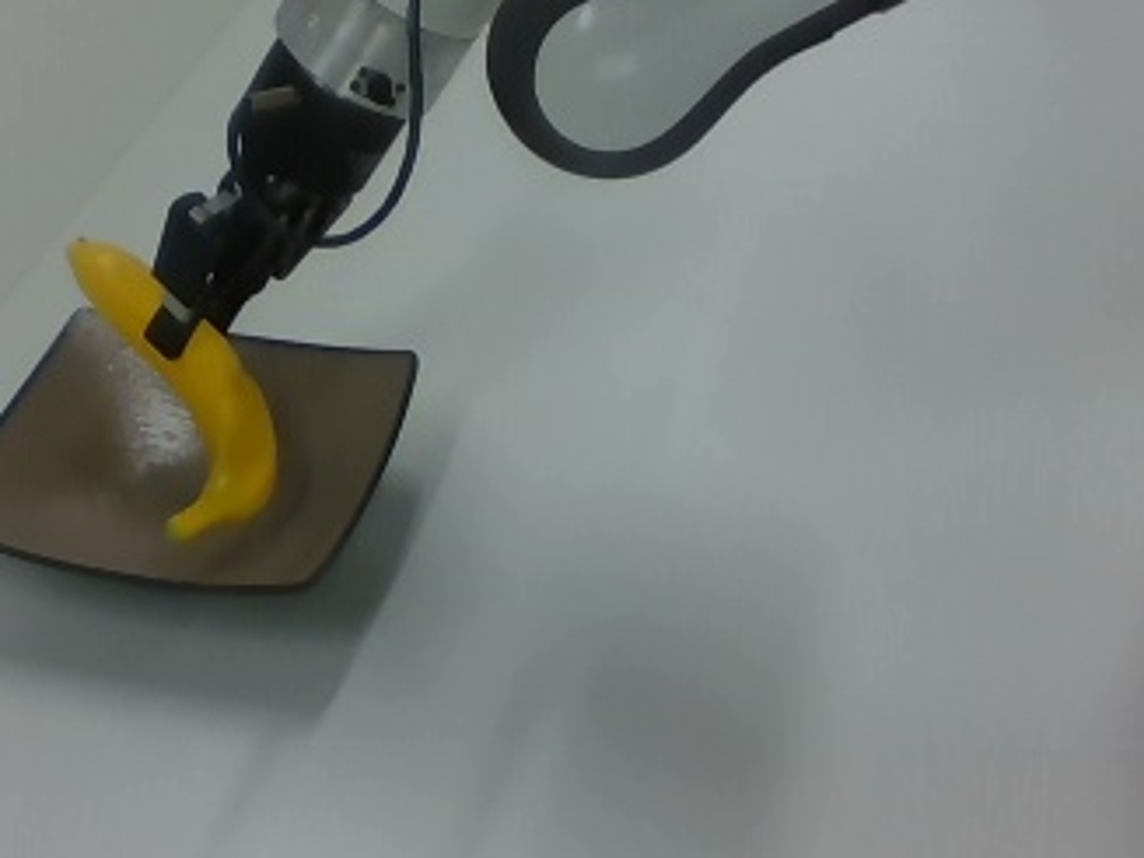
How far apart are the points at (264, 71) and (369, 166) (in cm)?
6.8
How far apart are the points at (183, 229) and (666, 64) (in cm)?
26.1
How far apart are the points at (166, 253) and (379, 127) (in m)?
0.121
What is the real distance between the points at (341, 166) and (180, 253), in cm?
8.9
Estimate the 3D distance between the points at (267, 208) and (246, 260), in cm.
3.0
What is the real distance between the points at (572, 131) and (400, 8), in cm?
12.1
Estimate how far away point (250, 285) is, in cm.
110.8
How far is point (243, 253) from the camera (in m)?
1.054
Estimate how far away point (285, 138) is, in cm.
101.0
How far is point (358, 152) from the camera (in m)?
1.015
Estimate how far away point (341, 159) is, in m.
1.013
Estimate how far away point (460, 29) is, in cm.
97.5
